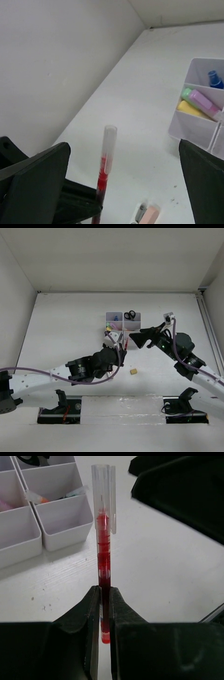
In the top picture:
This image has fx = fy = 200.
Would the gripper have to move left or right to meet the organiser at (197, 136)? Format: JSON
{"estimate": "right"}

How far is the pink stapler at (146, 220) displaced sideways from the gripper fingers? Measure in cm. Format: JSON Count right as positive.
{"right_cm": 3.4}

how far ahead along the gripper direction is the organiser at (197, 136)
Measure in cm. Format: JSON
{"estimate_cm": 15.5}

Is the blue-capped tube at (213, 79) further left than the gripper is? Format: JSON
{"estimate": false}

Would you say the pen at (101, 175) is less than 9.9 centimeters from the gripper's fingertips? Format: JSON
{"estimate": true}

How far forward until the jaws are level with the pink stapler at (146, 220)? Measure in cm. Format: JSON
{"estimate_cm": 0.9}

